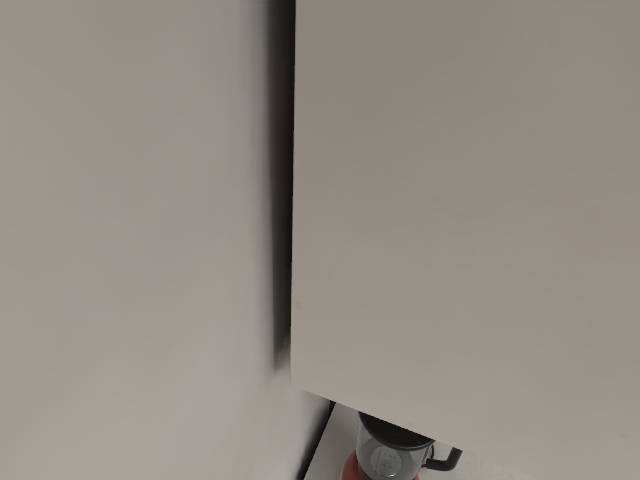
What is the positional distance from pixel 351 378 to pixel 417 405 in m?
0.083

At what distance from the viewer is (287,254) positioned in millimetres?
560

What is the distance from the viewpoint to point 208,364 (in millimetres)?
430

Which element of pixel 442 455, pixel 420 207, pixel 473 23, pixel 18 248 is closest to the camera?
pixel 18 248

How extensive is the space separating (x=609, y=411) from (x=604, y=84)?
1.034ft

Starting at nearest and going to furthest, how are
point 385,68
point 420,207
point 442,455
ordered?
point 385,68 → point 420,207 → point 442,455

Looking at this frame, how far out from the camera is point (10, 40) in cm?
17.8

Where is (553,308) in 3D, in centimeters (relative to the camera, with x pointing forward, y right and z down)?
(39.1, 20.2, 5.9)

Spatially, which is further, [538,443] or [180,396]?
[538,443]

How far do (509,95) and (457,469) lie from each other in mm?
988

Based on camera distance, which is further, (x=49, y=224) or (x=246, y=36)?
(x=246, y=36)

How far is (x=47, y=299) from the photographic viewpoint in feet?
0.753

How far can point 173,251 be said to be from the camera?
32.4 cm

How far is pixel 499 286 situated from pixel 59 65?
0.359 metres

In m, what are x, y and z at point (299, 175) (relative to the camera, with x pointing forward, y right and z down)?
(0.413, -0.019, -0.059)

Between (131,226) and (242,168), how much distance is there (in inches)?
5.31

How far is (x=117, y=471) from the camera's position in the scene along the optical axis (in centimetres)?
33.2

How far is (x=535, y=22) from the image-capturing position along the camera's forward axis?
281 millimetres

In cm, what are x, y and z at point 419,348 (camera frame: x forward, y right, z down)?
(48.1, 10.6, 11.5)

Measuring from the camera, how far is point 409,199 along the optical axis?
38.4 cm

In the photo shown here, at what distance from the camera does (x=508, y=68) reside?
30.1 centimetres

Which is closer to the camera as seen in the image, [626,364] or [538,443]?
[626,364]

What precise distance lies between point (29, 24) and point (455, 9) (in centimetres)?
24.1
